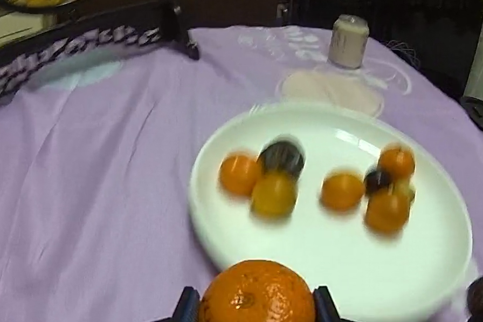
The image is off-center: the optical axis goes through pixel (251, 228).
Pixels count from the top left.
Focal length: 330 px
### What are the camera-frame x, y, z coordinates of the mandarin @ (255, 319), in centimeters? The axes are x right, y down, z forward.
0.0, 3.4, 10.1

